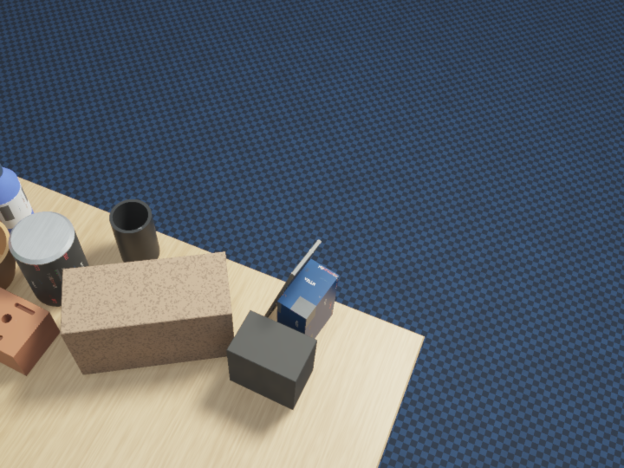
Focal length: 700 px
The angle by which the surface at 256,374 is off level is 90°.
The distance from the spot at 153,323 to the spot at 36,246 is 6.8 inches.
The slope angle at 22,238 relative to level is 0°.
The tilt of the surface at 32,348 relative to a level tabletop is 90°.
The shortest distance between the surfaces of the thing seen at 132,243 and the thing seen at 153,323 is 2.3 inches.
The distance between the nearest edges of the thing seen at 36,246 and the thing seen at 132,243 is 1.6 inches.
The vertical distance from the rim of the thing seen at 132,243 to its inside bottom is 3.2 inches.
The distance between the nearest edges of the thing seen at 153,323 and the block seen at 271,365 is 0.3 inches.
